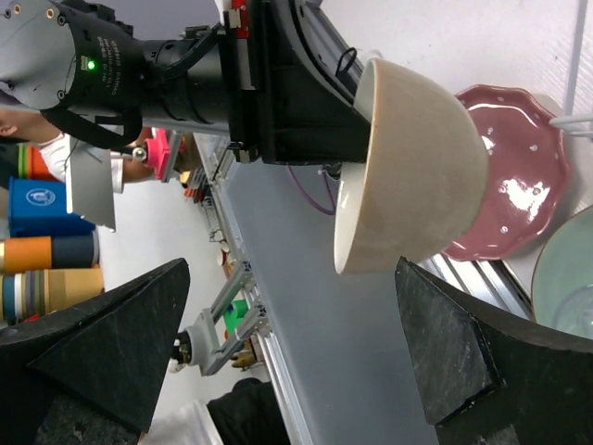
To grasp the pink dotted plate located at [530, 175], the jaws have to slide right.
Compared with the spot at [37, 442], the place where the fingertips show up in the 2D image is higher.
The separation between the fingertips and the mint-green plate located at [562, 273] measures 0.32 m.
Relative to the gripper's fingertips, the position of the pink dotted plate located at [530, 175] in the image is higher.
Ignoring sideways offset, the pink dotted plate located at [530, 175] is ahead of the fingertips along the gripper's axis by 0.19 m.
